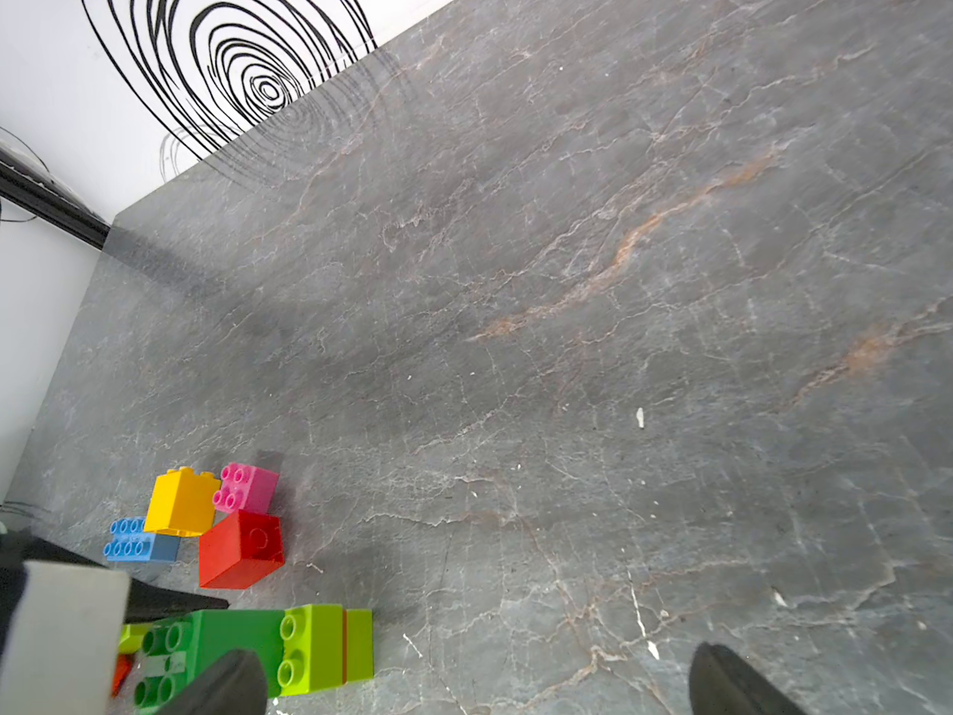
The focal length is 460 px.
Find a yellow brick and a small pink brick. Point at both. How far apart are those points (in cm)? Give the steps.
Yellow brick: pixel (182, 510), depth ≈ 32.8 cm
Small pink brick: pixel (250, 482), depth ≈ 30.8 cm
Gap across the image ≈ 6.3 cm
Depth gap = 32.8 - 30.8 = 2.0 cm
Straight-line distance = sqrt(gap across the image^2 + depth gap^2) = sqrt(6.3^2 + 2.0^2) = 6.6 cm
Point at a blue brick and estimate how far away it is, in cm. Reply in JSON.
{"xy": [136, 545], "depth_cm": 34.9}
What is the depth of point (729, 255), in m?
0.214
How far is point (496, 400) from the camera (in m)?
0.253
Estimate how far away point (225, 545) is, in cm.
28.0
